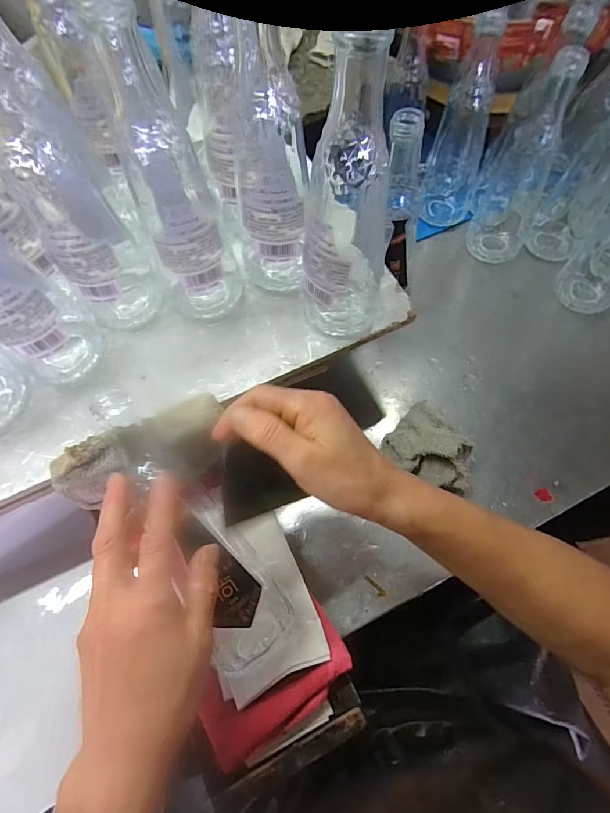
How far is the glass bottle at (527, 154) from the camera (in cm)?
44.6
